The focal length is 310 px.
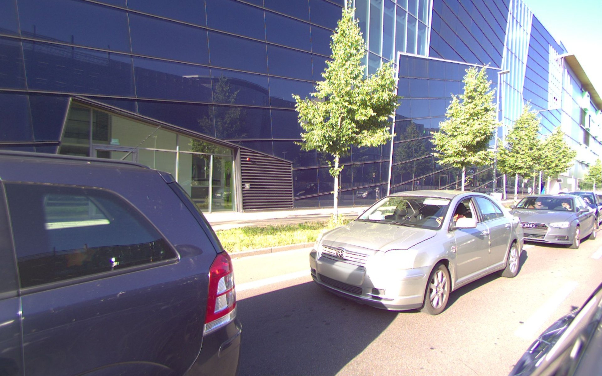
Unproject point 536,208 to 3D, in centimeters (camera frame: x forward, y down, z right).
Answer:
(892, 67, 686)

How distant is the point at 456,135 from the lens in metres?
16.5

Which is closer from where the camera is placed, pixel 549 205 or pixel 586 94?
pixel 549 205

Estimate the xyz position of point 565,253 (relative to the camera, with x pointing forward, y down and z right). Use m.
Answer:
(7.33, 1.57, 6.31)

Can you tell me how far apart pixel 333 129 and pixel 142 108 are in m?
6.41

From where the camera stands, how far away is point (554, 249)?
25.7 ft

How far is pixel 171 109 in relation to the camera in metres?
11.0

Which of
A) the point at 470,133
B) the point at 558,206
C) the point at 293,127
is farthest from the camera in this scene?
the point at 470,133

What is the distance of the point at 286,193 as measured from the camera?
14370 millimetres

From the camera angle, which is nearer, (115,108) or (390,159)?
(115,108)

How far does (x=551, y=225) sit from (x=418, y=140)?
46.6 feet

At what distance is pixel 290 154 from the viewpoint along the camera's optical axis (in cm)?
1439

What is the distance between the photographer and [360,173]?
17.7 m

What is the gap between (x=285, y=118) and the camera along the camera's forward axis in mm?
14213

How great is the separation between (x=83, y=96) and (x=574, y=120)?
7519 cm

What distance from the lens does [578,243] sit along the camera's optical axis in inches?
321

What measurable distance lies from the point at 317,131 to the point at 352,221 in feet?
16.6

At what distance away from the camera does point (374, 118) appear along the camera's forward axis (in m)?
10.8

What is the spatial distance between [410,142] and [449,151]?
5.71m

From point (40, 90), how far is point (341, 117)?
28.6 ft

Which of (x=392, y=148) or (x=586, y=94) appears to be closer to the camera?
(x=392, y=148)

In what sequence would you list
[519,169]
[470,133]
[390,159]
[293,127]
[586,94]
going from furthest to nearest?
[586,94] > [519,169] > [390,159] > [470,133] > [293,127]

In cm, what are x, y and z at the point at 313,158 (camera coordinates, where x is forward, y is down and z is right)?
(1541, -123, 80)
